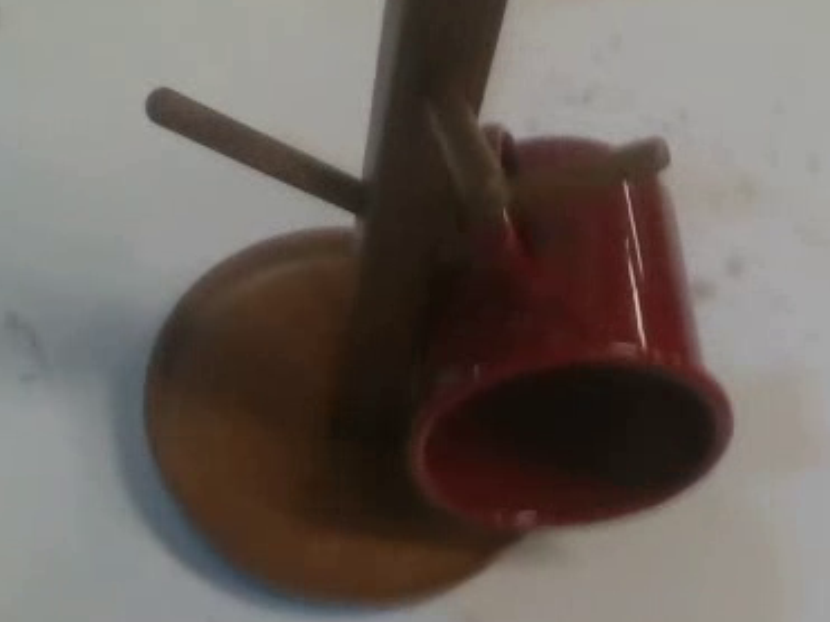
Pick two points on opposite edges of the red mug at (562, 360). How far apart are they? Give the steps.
True size ≈ 8.3 cm
Edge pixels: (422, 403), (692, 322)
Size in pixels = √((692 - 422)² + (403 - 322)²) = 282 px
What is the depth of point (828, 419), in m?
0.536
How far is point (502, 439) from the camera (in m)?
0.444
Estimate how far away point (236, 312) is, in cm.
48.3
